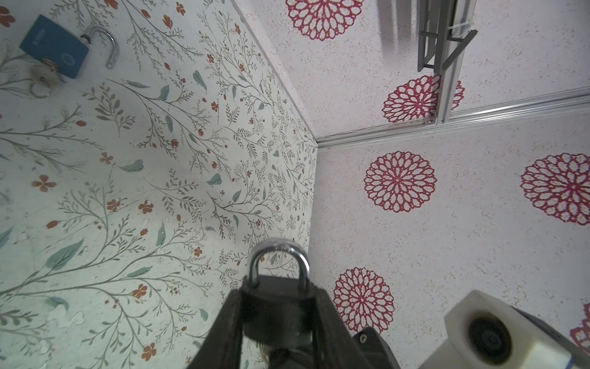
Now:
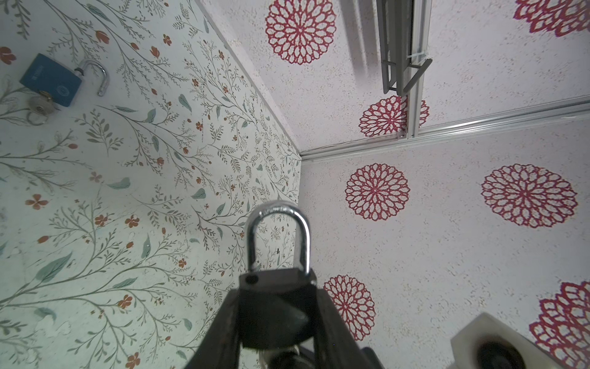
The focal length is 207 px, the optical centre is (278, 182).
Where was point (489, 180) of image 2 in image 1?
[530, 171]
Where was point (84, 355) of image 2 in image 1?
[99, 346]
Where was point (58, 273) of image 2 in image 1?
[69, 261]
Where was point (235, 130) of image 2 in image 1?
[251, 112]
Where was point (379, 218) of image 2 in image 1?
[401, 209]
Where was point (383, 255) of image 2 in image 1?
[404, 249]
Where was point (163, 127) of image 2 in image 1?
[177, 106]
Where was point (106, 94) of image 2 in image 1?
[116, 66]
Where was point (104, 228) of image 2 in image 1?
[117, 214]
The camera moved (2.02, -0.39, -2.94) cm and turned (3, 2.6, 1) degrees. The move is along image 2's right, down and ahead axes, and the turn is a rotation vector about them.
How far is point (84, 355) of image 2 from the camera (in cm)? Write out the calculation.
In image 1: (99, 346)
Lens distortion: small, but non-square pixels can throw off triangulation
Estimated depth ≈ 23.0 cm
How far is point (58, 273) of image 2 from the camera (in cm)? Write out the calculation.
In image 1: (69, 261)
Lens distortion: small
Without the rotation = (69, 261) rotated by (-3, -2.6, -1) degrees = (46, 282)
Disparity in x = 46 - 58 = -12 px
Pixels from centre = 46 - 278 = -232 px
Depth = (focal length * move right - pixels from centre * move ahead) / disparity = (207 * 2.02 - (-232) * (-2.94)) / (-12) = (418.14 - 682.08) / (-12) = -263.94 / (-12) = 22.0 cm
